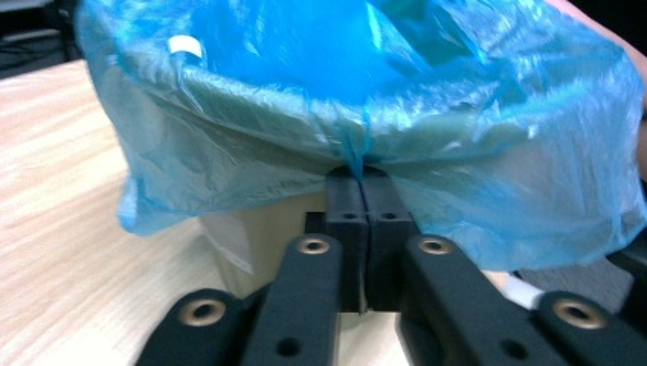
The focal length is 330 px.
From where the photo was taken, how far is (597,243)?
0.147 m

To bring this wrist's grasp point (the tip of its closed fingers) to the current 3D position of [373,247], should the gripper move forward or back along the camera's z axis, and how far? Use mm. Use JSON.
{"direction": "back", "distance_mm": 33}

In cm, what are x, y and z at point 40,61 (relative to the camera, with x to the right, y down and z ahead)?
(-133.1, -57.3, 154.6)

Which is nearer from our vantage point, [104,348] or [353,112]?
[353,112]

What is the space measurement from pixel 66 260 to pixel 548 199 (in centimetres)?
31.9

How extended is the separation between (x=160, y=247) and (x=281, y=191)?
0.197 metres

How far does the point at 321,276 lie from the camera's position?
0.063 m

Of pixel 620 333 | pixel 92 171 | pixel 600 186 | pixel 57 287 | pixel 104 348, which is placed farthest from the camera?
pixel 92 171

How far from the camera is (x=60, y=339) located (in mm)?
216

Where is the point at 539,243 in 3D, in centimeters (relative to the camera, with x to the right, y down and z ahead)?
(9.7, 2.7, 14.7)

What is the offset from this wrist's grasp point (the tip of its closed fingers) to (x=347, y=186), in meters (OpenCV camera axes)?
(-0.003, -0.006, -0.017)

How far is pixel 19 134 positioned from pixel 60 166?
0.251 feet

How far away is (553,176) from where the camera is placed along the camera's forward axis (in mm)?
120

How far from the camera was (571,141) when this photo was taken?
114mm

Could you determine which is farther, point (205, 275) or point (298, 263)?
point (205, 275)

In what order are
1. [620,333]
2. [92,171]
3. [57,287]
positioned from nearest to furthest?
1. [620,333]
2. [57,287]
3. [92,171]

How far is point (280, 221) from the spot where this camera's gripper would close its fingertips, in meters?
0.041

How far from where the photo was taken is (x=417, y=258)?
0.228 feet

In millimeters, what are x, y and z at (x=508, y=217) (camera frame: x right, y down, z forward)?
(74, 14, 132)

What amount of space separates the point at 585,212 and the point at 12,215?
39.5cm

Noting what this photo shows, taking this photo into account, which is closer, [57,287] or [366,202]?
[366,202]

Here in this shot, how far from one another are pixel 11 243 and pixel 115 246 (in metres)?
0.077

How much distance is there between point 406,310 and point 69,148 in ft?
1.292

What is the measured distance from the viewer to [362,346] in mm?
235

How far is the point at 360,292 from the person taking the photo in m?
0.083

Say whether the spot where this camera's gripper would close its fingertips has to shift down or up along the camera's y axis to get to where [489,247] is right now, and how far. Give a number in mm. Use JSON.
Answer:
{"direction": "down", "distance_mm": 21}

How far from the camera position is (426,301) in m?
0.063
